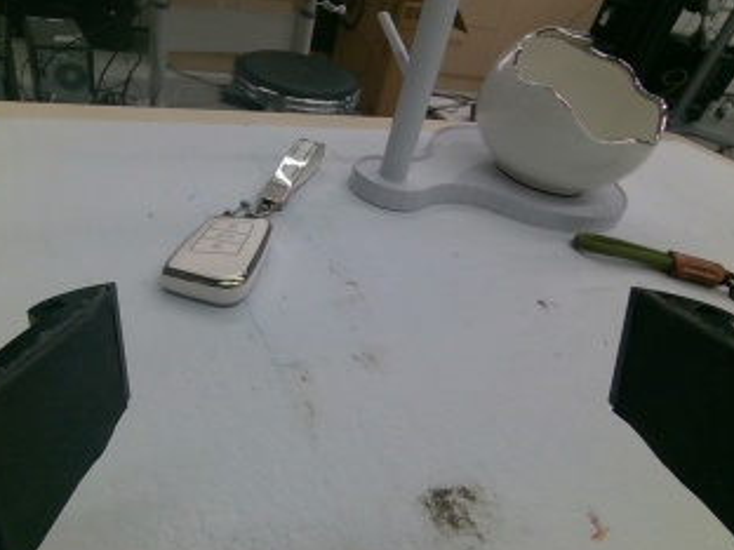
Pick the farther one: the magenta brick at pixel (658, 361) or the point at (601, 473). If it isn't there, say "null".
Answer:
null
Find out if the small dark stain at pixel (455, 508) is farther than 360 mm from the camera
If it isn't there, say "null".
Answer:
No
